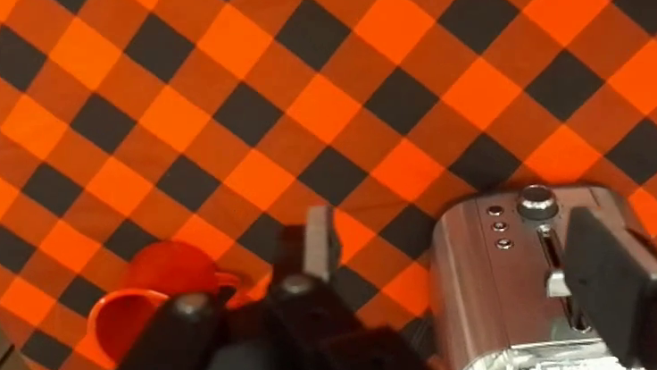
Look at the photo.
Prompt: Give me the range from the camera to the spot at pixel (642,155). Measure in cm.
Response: 49.6cm.

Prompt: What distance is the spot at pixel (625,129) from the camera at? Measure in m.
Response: 0.488m.

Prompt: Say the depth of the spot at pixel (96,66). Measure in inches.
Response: 20.0in.

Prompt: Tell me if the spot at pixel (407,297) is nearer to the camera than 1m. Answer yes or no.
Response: Yes.

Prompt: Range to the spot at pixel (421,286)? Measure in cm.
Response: 56.9cm.

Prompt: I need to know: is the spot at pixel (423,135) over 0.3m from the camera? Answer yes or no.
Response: Yes.

